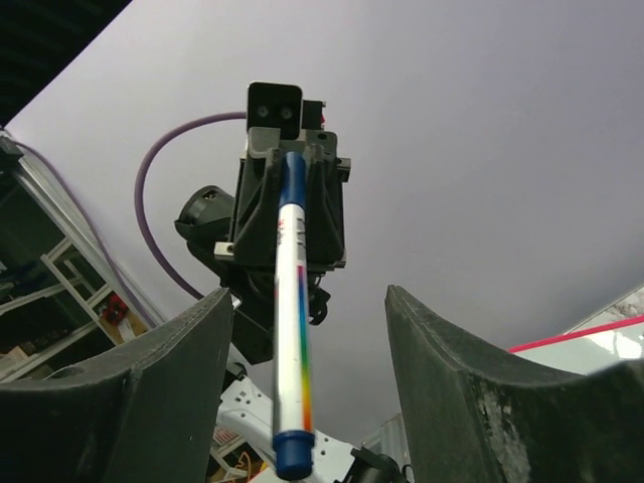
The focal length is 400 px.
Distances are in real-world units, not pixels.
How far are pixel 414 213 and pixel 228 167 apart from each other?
35.3 cm

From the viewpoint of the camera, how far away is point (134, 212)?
778 millimetres

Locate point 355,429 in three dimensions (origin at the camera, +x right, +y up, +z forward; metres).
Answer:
(0.063, -0.374, 0.794)

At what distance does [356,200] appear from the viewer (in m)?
0.711

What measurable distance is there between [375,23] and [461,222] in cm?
36.7

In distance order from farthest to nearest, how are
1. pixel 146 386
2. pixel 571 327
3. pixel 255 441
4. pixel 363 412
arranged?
pixel 363 412 > pixel 571 327 > pixel 255 441 > pixel 146 386

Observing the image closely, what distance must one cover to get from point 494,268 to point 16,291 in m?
3.023

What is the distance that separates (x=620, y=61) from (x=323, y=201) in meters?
0.688

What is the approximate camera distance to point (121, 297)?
78.5 centimetres

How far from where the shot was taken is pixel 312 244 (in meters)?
0.215

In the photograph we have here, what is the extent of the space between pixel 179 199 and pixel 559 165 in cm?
68.7

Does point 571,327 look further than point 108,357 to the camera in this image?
Yes

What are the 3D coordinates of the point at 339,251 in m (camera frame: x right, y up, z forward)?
(0.008, -0.004, 0.222)

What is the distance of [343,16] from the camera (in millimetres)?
659

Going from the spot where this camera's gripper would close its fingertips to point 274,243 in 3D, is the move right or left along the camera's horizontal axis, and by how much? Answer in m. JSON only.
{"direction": "left", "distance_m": 0.021}

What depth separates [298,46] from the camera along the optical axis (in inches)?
26.72

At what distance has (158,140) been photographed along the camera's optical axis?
738 millimetres

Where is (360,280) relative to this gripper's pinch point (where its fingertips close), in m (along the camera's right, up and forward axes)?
(0.073, -0.048, 0.587)

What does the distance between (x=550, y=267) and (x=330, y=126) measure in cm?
45.8

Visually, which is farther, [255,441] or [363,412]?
[363,412]

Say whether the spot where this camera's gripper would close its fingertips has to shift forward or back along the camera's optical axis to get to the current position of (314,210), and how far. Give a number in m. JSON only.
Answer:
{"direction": "forward", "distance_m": 0.044}

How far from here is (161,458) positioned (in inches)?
3.06

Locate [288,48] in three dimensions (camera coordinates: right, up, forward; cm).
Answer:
(-6.3, 33.8, 68.2)

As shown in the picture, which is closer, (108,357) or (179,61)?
(108,357)

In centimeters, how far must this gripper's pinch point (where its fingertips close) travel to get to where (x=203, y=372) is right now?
5.4

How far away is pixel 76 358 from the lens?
8.144ft

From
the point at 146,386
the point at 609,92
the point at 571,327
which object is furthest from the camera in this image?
the point at 571,327
